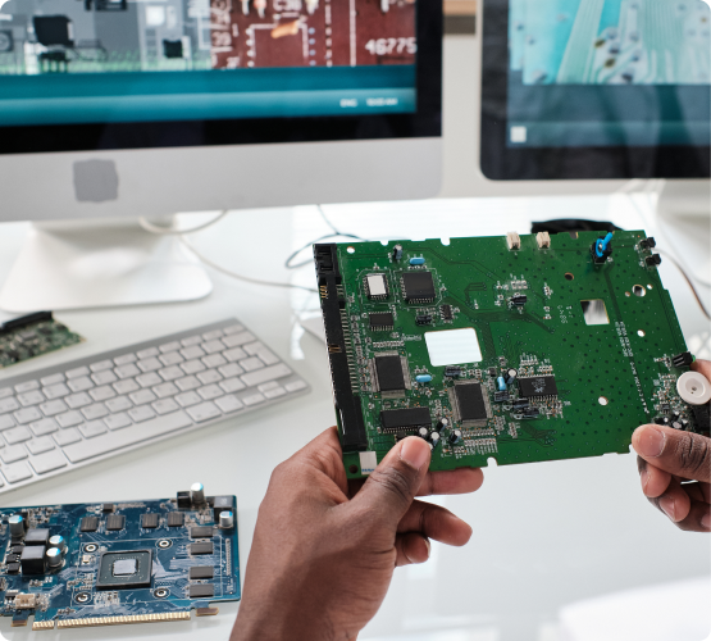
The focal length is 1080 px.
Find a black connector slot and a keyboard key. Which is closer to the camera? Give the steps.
Black connector slot: at (340, 349), depth ≈ 63.4 cm
Keyboard key: at (127, 436), depth ≈ 70.9 cm
Compare the depths: 63.4 < 70.9
Closer to the camera: black connector slot
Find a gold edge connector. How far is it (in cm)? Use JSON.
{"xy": [123, 619], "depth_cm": 59.0}
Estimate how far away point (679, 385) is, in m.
0.649
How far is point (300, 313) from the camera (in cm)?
88.2
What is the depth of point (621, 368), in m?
0.656
